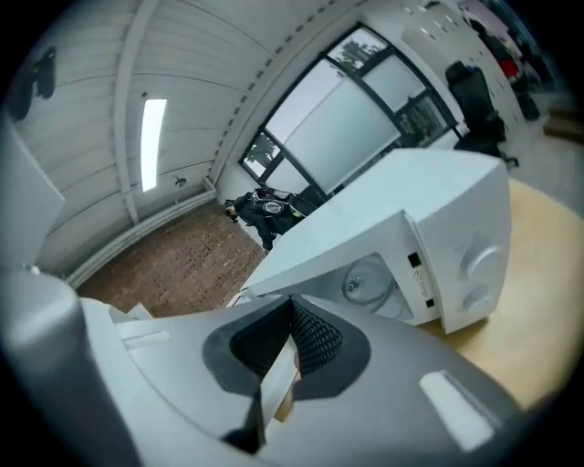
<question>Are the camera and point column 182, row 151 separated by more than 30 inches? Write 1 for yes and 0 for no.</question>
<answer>1</answer>
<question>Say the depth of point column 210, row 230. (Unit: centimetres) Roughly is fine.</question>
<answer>Around 300 centimetres</answer>
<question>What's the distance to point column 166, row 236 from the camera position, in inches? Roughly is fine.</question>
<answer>Around 90 inches</answer>
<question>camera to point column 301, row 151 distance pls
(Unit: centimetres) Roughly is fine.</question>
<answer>Around 235 centimetres</answer>
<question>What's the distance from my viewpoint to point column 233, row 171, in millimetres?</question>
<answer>Around 2883 millimetres</answer>
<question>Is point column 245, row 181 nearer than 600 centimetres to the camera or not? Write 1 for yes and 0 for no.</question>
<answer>1</answer>
